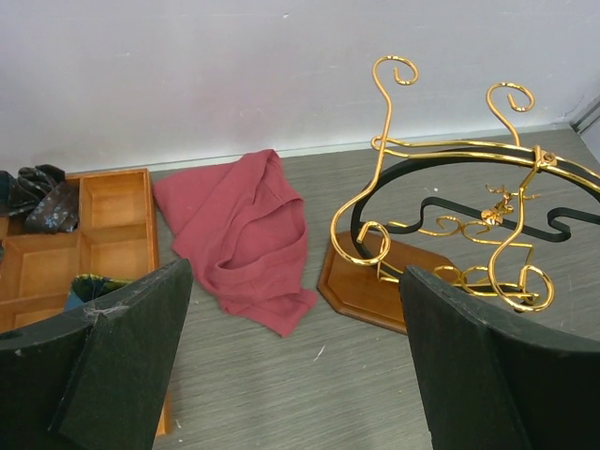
1. Seen from the camera, which is farther off, the surface at [365, 327] or the surface at [173, 312]?
The surface at [365, 327].
2. How far does the surface at [26, 134] lie from the point of view of this shot, in cm? A rough figure will do.
49 cm.
3. Guess how far the surface at [90, 209] is from the lens. In cm, please. A rough figure will do.
52 cm.
4. checking depth order, the surface at [90, 403] or the surface at [157, 99] nearer the camera?
The surface at [90, 403].
5. Where along the depth axis is the surface at [511, 34], counting from the camera, in cm? A rough figure will do.
56 cm.
6. How long would a straight line from the surface at [157, 99] to the surface at [173, 312] be, in cm? A rough figure will do.
45 cm.
